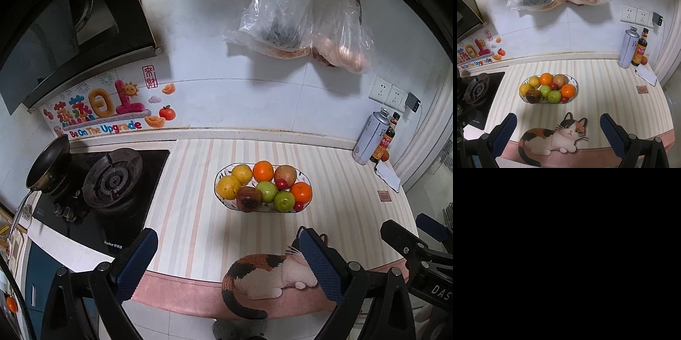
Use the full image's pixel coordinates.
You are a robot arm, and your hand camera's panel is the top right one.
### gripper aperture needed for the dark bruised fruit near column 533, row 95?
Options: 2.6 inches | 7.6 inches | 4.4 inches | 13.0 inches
2.6 inches

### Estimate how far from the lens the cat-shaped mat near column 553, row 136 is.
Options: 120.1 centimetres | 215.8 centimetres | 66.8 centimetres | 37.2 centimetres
37.2 centimetres

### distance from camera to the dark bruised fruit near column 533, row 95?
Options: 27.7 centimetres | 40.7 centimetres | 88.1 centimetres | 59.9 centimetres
40.7 centimetres

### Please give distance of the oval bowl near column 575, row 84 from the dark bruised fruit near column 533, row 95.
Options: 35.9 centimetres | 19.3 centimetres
19.3 centimetres

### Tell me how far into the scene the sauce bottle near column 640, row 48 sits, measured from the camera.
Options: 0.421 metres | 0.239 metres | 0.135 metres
0.421 metres

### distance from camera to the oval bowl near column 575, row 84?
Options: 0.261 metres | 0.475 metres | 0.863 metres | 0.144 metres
0.475 metres

